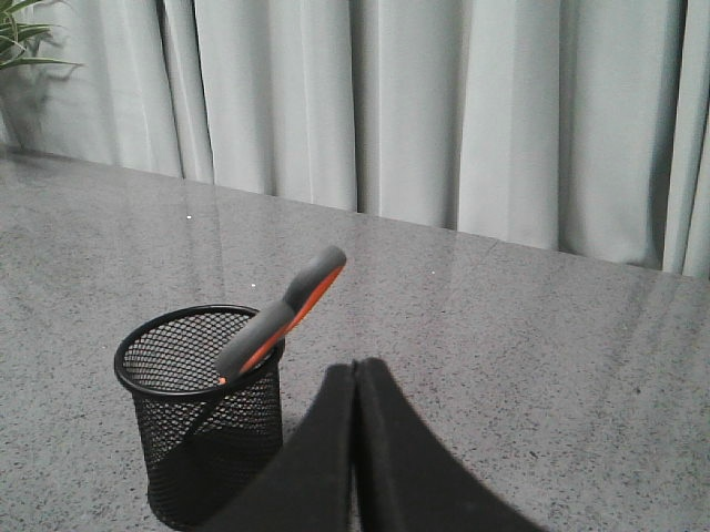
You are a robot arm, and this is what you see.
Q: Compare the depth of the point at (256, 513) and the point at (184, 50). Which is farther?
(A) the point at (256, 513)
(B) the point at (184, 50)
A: (B) the point at (184, 50)
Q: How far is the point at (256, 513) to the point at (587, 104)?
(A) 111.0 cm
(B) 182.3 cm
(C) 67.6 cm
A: (C) 67.6 cm
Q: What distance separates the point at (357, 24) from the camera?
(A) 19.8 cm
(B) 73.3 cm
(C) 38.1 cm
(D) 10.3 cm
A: (B) 73.3 cm
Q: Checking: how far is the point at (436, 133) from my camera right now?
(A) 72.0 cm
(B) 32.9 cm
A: (A) 72.0 cm
